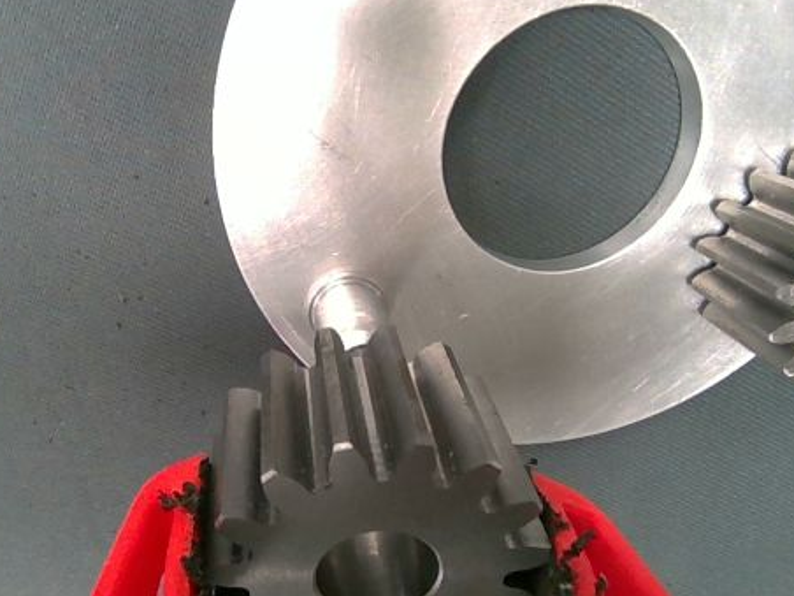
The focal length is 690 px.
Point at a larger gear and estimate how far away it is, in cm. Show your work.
Location: (376, 500)
Edges: (213, 512), (536, 494)
Span in the image = sqrt((536 - 213)**2 + (512 - 494)**2) = 324 px
Actual span ~ 3.7 cm
Distance from the camera = focal length * actual span / span in the image = 690 * 3.7 / 324 = 7.9 cm
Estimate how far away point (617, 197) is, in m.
0.145
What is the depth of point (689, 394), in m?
0.159
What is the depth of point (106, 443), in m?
0.165
